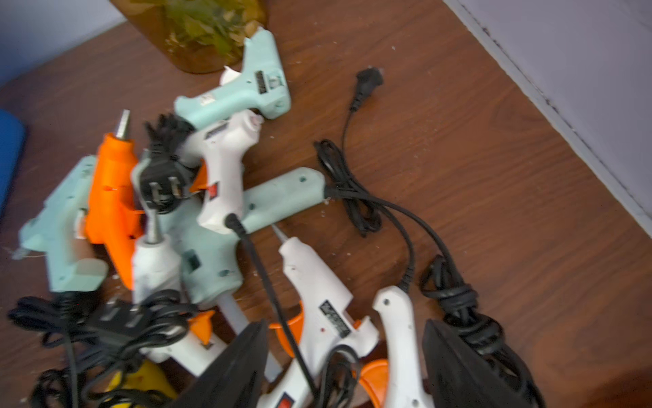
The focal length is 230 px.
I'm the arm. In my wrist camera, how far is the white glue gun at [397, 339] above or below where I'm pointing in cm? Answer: down by 7.6
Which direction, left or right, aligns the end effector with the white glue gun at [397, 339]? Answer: right
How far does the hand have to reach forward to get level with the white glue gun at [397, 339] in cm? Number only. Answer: 5.2
